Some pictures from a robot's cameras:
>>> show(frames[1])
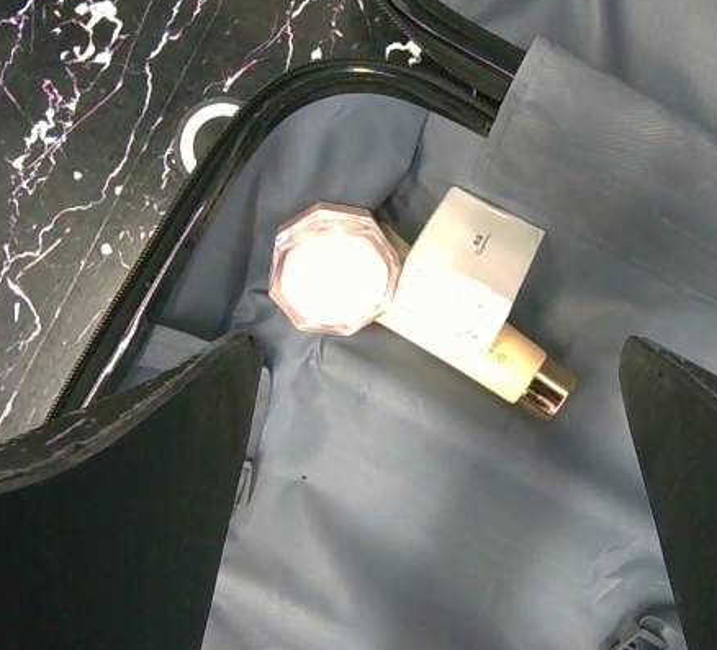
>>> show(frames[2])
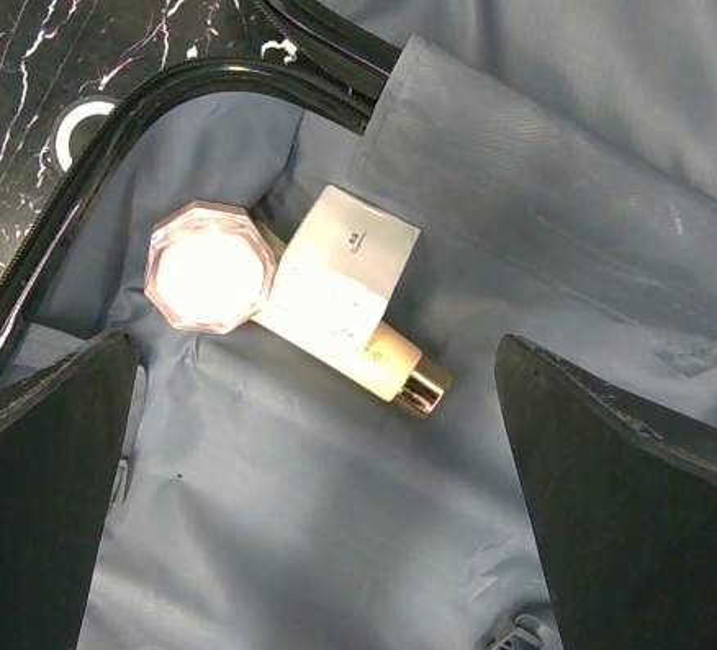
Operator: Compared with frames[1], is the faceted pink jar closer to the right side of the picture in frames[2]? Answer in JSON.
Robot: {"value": "no"}
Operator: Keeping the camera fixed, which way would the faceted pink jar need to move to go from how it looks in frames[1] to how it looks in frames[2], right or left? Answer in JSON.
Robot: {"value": "left"}
